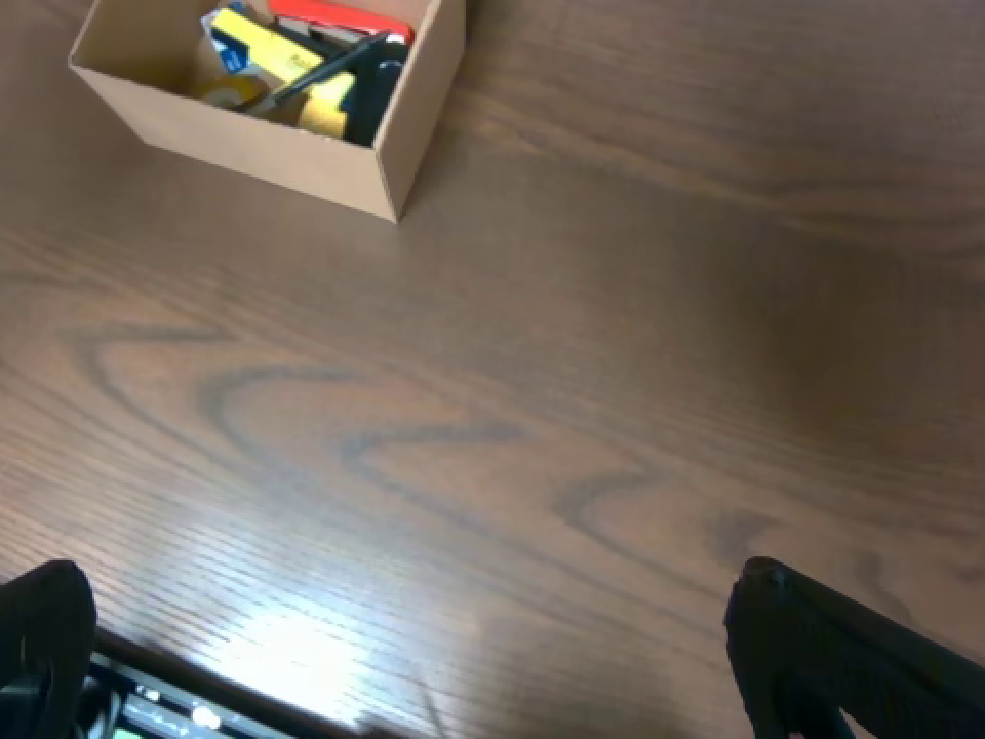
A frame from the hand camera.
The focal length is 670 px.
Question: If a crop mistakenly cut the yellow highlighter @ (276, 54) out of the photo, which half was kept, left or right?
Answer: Right

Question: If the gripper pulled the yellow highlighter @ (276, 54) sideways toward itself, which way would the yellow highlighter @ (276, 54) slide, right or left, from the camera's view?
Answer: Right

